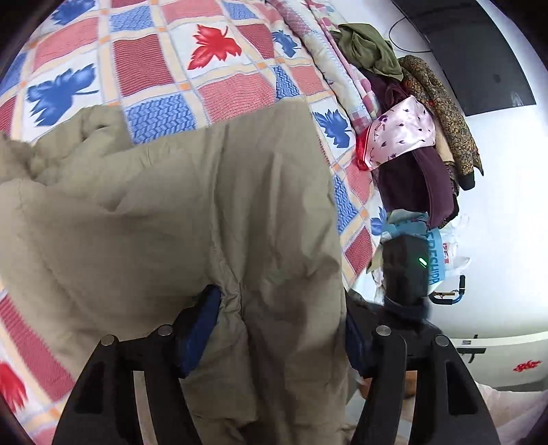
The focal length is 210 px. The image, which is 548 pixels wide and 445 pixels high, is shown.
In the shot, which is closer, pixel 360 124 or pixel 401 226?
pixel 360 124

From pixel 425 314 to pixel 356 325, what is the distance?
0.318ft

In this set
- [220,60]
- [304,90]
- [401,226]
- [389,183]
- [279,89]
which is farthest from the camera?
[401,226]

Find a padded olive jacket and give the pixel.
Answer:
[171, 223]

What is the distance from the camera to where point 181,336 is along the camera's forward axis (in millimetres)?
69

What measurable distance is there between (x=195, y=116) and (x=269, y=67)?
0.686 ft

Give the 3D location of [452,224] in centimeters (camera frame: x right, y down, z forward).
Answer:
(73.2, -4.1, 64.5)

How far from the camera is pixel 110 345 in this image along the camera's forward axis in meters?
0.055

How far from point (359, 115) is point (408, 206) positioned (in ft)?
0.916

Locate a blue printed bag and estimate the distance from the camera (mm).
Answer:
(435,259), 687 mm

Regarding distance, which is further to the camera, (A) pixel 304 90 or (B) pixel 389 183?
(B) pixel 389 183

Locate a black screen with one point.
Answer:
[480,68]

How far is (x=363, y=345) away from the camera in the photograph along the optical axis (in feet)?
0.224

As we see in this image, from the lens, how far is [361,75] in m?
0.446

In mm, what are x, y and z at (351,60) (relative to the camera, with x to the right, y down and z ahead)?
(217, -496, 420)

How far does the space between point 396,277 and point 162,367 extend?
15.4 cm

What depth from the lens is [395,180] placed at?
1.588 ft

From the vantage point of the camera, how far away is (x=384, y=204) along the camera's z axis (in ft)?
1.694

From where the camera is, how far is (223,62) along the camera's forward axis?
0.923ft

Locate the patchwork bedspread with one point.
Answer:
(219, 51)

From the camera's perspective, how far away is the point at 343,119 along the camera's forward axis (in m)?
0.488
